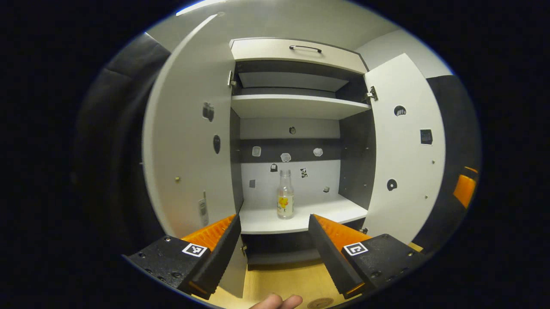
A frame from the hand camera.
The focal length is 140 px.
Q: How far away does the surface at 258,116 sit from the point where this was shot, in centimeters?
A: In this image, the depth of the surface at 258,116 is roughly 56.4 cm.
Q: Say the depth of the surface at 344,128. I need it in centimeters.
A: Relative to the camera, the surface at 344,128 sits at a depth of 59.0 cm.
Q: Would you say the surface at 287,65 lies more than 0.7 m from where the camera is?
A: no
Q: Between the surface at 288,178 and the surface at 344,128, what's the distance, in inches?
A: Taking depth into account, the surface at 288,178 and the surface at 344,128 are 15.8 in apart.
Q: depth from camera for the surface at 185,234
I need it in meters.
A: In camera coordinates, the surface at 185,234 has a depth of 0.105 m.
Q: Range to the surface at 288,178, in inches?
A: Measured from the camera, the surface at 288,178 is 17.7 in away.
